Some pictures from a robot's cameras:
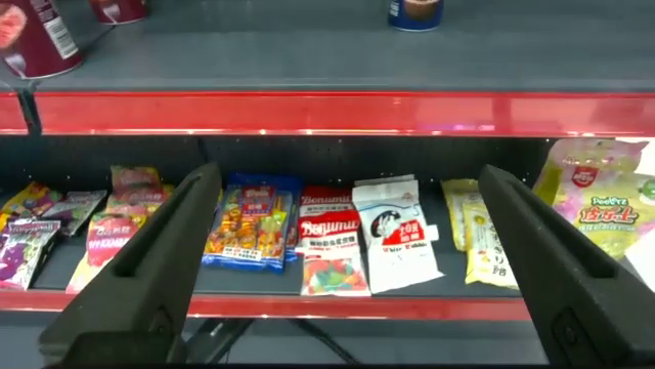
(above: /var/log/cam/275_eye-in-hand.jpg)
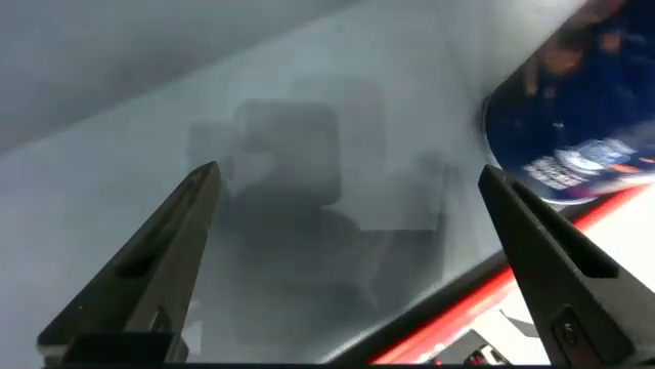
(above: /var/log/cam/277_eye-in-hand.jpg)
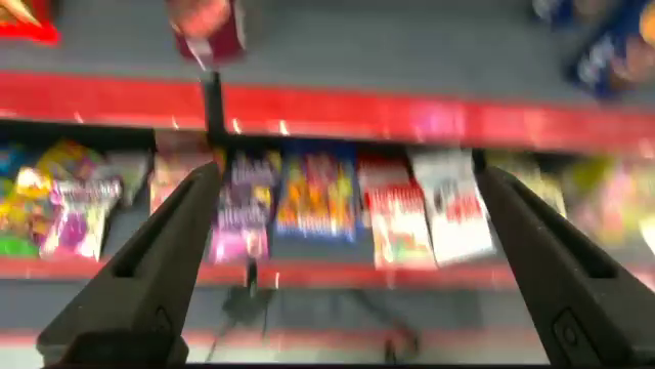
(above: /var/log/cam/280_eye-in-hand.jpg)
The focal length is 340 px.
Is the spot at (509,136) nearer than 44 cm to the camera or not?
Yes

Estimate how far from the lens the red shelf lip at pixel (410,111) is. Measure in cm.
Measured from the camera, the red shelf lip at pixel (410,111) is 31.7 cm away.

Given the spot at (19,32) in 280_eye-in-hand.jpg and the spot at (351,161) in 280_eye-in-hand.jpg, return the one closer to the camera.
Of the spot at (19,32) in 280_eye-in-hand.jpg and the spot at (351,161) in 280_eye-in-hand.jpg, the camera is closer to the spot at (19,32) in 280_eye-in-hand.jpg.

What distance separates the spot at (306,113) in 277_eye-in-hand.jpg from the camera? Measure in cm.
The depth at the spot at (306,113) in 277_eye-in-hand.jpg is 15.4 cm.

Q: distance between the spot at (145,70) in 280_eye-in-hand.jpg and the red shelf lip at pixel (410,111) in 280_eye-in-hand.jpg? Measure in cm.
distance from the spot at (145,70) in 280_eye-in-hand.jpg to the red shelf lip at pixel (410,111) in 280_eye-in-hand.jpg is roughly 24.7 cm

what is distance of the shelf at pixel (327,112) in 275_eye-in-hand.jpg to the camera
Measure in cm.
The depth of the shelf at pixel (327,112) in 275_eye-in-hand.jpg is 31.3 cm.

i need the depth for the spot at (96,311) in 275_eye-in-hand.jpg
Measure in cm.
From the lens, the spot at (96,311) in 275_eye-in-hand.jpg is about 6.8 cm away.

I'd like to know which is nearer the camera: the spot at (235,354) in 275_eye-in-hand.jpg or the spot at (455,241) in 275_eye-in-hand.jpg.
Between the spot at (455,241) in 275_eye-in-hand.jpg and the spot at (235,354) in 275_eye-in-hand.jpg, the nearer to the camera turns out to be the spot at (455,241) in 275_eye-in-hand.jpg.

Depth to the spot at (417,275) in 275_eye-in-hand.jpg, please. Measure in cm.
The distance from the camera to the spot at (417,275) in 275_eye-in-hand.jpg comes out to 61.2 cm.

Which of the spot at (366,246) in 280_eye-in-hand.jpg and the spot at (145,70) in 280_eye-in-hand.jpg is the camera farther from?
Between the spot at (366,246) in 280_eye-in-hand.jpg and the spot at (145,70) in 280_eye-in-hand.jpg, the one lying at greater depth is the spot at (366,246) in 280_eye-in-hand.jpg.

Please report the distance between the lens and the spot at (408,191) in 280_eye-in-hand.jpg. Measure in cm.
The distance from the camera to the spot at (408,191) in 280_eye-in-hand.jpg comes out to 69.5 cm.

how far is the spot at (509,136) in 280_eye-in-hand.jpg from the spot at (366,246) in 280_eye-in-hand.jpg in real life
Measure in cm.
The distance of the spot at (366,246) in 280_eye-in-hand.jpg from the spot at (509,136) in 280_eye-in-hand.jpg is about 38.1 cm.

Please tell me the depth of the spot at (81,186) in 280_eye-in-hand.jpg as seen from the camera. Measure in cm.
The camera is separated from the spot at (81,186) in 280_eye-in-hand.jpg by 66.9 cm.

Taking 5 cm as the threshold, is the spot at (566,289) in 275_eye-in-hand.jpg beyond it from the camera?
Yes

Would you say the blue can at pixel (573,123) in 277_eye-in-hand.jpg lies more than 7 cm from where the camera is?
Yes

